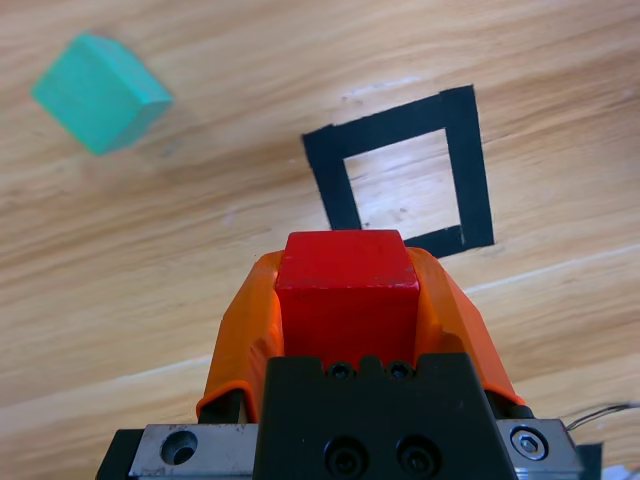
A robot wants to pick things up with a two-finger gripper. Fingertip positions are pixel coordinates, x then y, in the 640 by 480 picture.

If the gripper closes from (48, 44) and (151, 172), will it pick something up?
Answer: Yes

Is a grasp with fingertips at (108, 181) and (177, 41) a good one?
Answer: Yes

